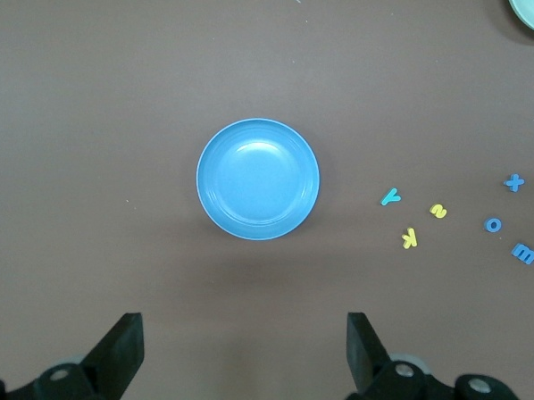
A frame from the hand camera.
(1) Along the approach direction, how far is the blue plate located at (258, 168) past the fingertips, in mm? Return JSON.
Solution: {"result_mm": 416}
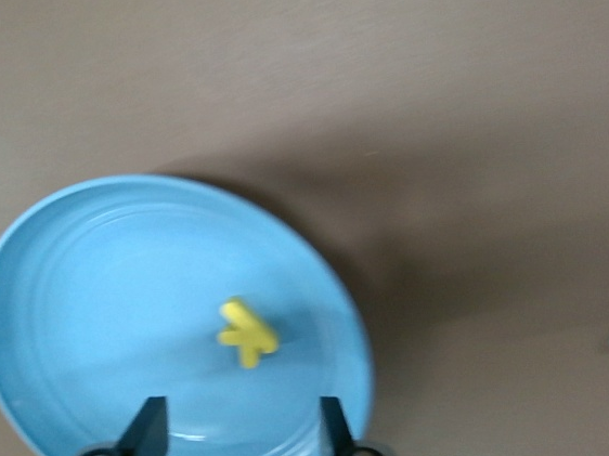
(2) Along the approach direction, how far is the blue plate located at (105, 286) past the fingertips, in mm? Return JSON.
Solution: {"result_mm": 52}
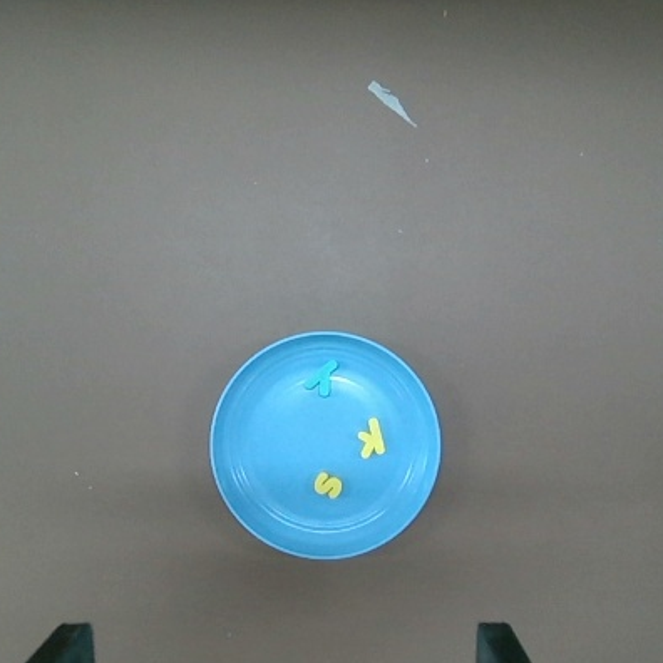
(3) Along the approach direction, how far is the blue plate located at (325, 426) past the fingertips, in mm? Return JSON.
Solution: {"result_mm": 412}
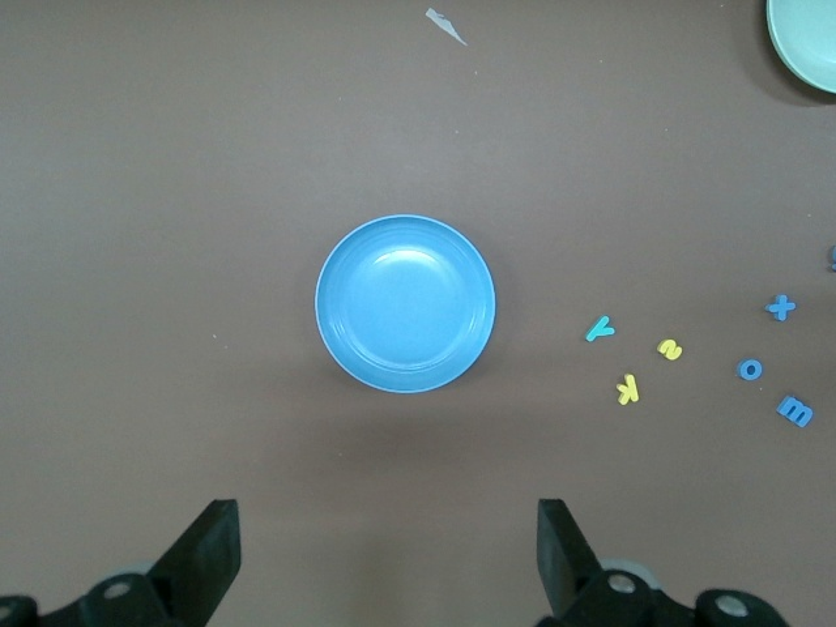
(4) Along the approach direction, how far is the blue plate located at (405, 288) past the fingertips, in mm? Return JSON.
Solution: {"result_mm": 415}
